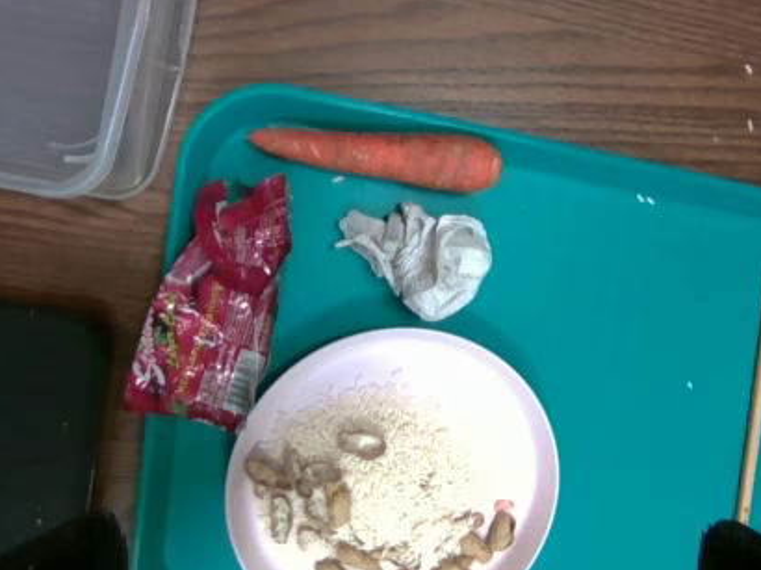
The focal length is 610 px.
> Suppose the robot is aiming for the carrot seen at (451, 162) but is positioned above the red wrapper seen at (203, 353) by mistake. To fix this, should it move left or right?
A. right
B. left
A
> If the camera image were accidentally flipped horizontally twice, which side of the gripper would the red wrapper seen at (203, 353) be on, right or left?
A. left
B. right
A
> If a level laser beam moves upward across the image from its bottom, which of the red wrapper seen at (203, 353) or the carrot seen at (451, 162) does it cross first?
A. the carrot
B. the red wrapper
B
